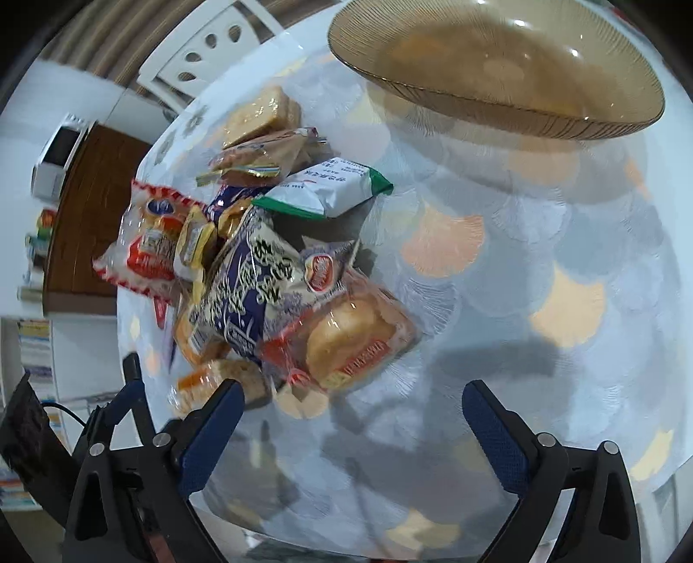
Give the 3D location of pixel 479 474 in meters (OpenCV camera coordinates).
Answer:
(0.081, 0.104, 0.126)

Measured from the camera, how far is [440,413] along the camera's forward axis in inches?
5.62

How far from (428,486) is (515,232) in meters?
0.167

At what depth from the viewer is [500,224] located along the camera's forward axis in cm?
13.5

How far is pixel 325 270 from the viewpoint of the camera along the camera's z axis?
15.3 cm

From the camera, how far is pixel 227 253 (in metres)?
0.165

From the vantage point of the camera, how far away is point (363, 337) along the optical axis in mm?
132

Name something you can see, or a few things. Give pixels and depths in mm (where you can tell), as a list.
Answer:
- brown glass bowl (498,73)
- purple-white packet (255,281): 152 mm
- dark wooden cabinet (86,208)

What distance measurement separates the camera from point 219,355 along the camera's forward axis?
22.4 centimetres

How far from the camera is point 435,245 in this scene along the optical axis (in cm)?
15.2

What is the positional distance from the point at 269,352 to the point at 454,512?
0.161m

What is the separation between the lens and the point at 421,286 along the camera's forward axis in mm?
154

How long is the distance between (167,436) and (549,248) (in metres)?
0.198

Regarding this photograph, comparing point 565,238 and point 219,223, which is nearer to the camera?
point 565,238

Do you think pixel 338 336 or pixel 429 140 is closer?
pixel 338 336

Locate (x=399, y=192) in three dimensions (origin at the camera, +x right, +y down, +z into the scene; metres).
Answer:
(0.034, -0.075, 0.163)

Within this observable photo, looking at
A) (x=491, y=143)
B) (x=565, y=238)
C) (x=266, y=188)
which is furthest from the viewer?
(x=266, y=188)

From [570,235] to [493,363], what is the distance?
0.092 m
